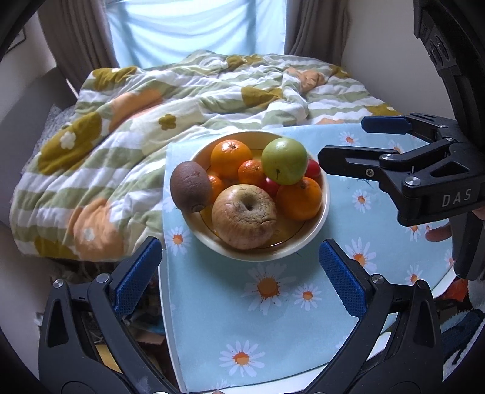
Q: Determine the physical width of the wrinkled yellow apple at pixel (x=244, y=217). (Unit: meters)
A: 0.067 m
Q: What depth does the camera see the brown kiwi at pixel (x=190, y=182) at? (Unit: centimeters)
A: 19.9 cm
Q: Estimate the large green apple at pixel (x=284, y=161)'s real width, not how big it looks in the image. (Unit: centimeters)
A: 5.4 cm
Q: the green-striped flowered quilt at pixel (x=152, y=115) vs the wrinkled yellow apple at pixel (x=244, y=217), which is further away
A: The green-striped flowered quilt
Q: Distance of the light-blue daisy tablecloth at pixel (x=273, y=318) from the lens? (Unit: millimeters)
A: 175 mm
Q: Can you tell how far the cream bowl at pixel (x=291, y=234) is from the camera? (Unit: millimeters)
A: 223 mm
